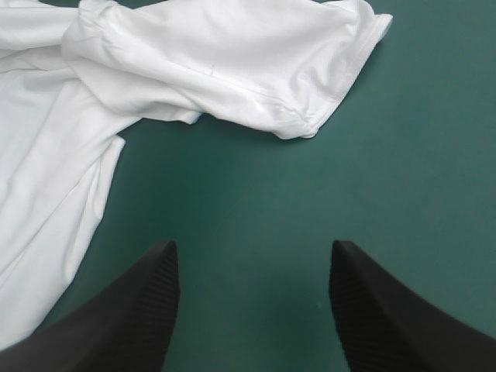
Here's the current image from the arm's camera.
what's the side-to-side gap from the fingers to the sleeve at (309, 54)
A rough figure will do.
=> About 0.05 meters to the right.
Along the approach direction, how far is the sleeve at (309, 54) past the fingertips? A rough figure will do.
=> 0.25 meters from the fingertips.
